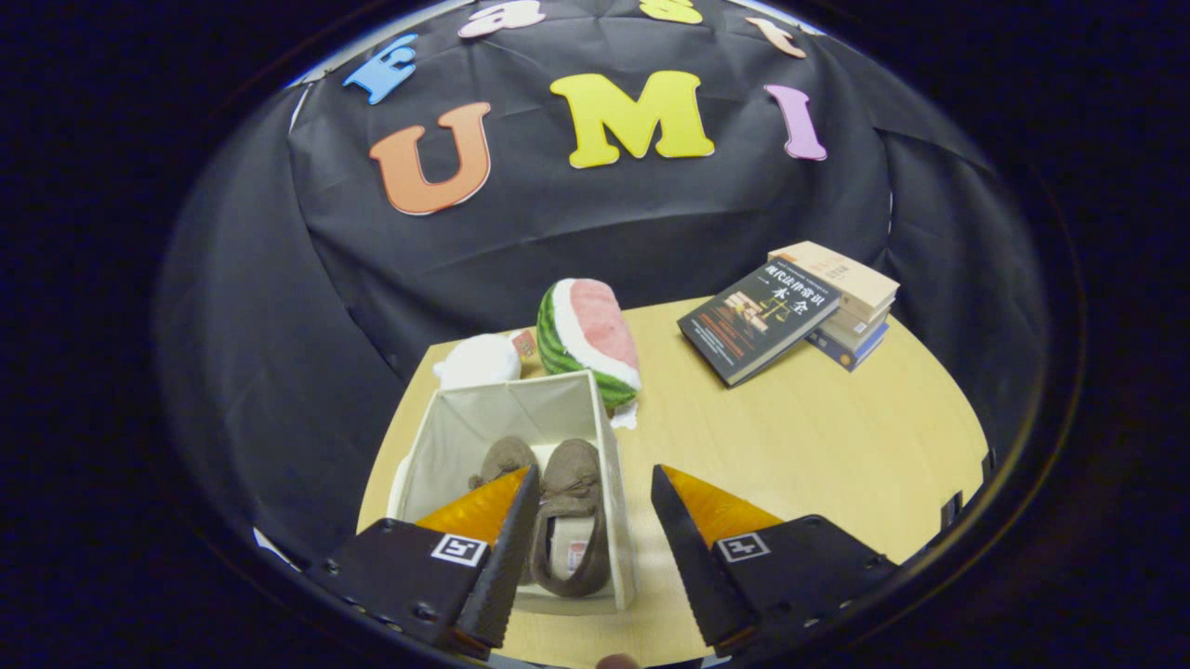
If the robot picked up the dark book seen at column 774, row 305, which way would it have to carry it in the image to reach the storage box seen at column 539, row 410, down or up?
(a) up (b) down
b
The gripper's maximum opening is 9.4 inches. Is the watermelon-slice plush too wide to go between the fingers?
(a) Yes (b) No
b
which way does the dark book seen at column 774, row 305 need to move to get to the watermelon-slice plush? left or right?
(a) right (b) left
b
